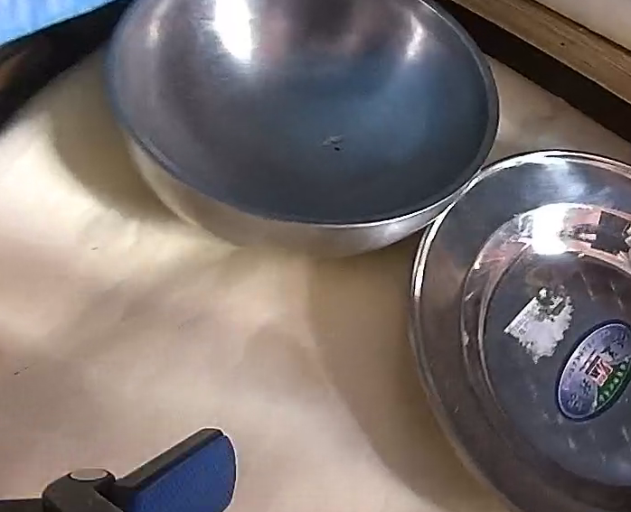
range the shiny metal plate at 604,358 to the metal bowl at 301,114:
13.7 cm
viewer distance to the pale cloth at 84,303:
19.6 cm
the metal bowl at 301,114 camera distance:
22.9 cm
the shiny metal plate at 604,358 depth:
22.3 cm
